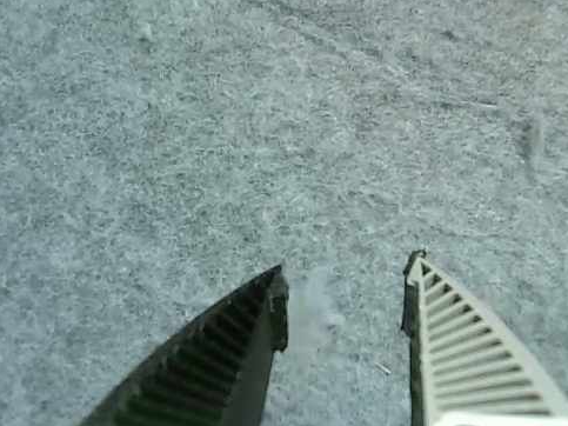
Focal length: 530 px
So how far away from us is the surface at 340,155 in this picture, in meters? roughly 0.181 meters
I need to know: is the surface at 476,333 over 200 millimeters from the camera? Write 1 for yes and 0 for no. 0
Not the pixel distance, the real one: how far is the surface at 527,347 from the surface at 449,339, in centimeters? roughly 8.1 centimeters
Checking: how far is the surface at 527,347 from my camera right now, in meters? roughly 0.167 meters
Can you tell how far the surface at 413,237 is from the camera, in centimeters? roughly 17.5 centimeters
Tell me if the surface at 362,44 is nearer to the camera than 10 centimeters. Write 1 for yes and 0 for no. 0
